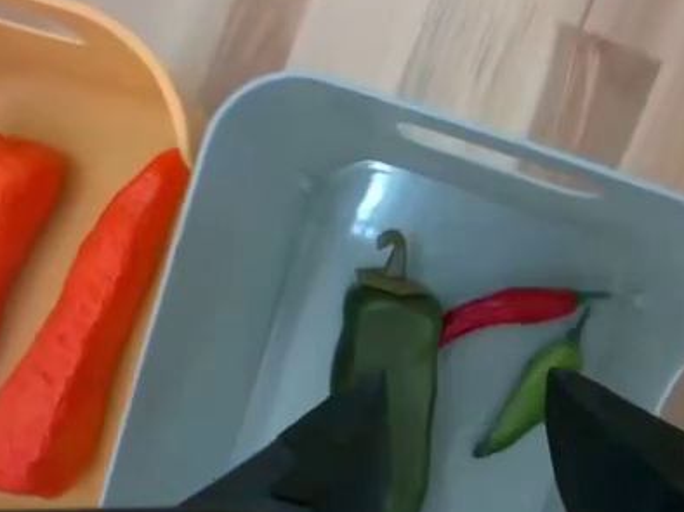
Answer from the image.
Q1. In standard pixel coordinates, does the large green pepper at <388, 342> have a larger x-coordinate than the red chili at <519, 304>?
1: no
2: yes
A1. 1

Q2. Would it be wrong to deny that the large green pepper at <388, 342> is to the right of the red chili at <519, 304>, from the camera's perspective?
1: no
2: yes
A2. 1

